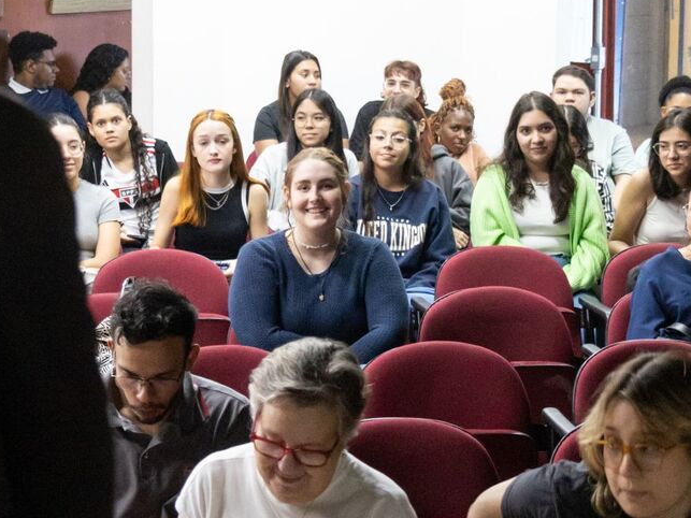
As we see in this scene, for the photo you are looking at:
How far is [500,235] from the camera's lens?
243 inches

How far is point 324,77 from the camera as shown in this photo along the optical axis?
28.9 ft

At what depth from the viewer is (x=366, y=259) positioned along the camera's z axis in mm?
4870

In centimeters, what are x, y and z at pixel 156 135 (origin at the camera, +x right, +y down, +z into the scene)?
(-99, -64, 834)

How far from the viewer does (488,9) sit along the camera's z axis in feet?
29.5

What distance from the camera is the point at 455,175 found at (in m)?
6.81

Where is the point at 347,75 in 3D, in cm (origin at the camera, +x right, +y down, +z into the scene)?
(1, -101, 879)

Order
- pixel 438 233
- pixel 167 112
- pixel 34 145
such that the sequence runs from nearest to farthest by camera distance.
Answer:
pixel 34 145
pixel 438 233
pixel 167 112

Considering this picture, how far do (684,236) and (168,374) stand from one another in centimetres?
336

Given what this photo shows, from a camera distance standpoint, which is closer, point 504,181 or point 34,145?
point 34,145

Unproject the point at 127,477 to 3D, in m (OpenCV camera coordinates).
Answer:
(-0.44, 0.44, 3.25)

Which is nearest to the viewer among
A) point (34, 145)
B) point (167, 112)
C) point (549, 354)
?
point (34, 145)

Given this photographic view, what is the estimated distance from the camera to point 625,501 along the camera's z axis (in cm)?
265

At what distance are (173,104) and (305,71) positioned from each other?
0.82m

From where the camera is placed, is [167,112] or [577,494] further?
[167,112]

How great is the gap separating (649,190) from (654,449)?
12.3 feet

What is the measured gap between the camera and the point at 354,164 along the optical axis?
700 centimetres

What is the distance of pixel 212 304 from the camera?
5361 mm

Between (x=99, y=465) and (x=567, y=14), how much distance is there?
8.13 metres

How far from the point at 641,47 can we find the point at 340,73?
203cm

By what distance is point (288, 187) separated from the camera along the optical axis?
4841 millimetres

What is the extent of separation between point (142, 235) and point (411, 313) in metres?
1.57

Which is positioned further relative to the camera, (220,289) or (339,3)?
(339,3)
